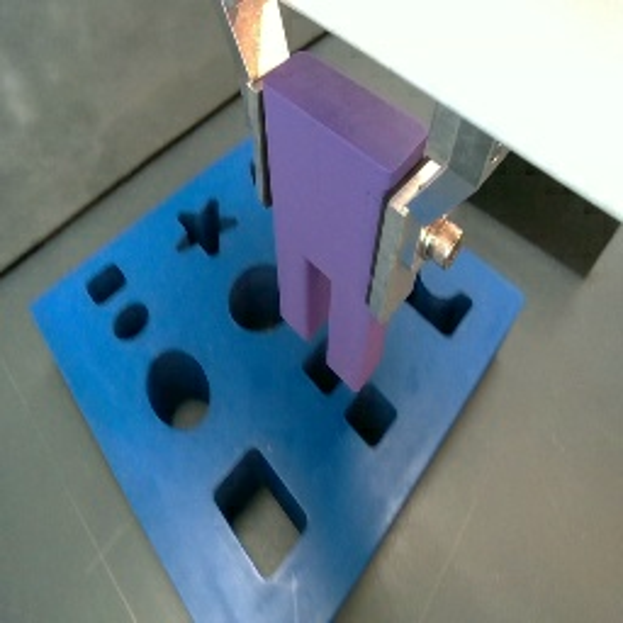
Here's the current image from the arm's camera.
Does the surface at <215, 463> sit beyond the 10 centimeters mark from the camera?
Yep

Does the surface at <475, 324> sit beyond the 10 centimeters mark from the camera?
Yep

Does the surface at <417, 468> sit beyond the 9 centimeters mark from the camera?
Yep

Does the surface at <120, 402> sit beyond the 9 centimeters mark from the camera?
Yep

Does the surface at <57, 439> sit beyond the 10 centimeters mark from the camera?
Yep

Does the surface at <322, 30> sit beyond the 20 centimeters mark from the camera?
Yep

